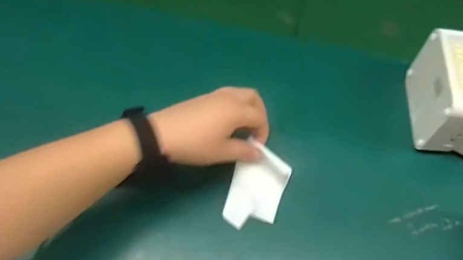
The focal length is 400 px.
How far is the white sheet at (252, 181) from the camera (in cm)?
47.4
